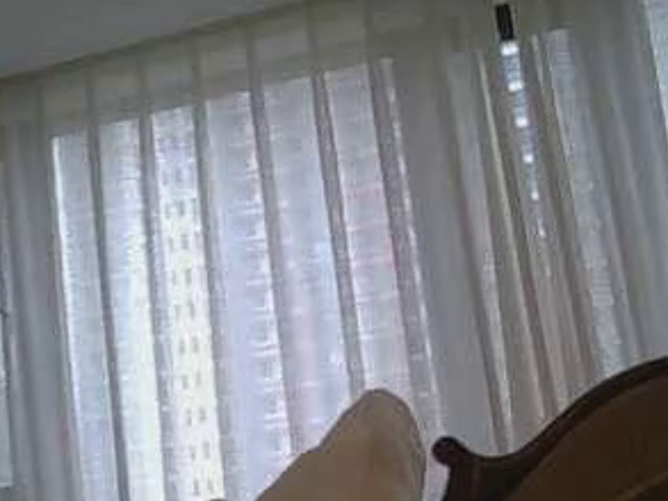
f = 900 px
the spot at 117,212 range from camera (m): 2.9
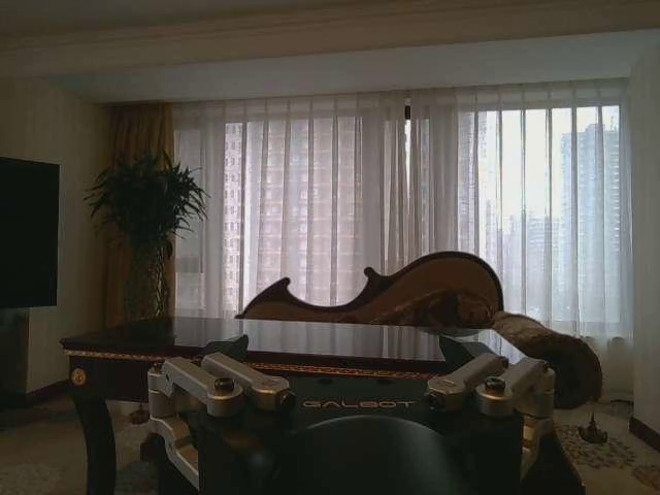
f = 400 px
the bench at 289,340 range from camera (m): 1.0
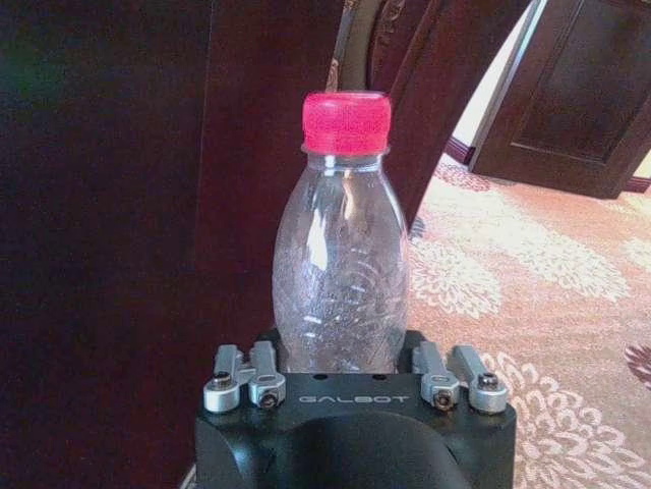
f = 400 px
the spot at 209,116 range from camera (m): 0.6
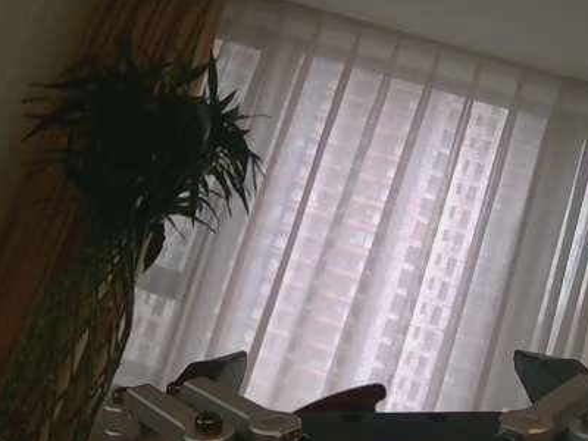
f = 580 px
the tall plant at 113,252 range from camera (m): 1.9
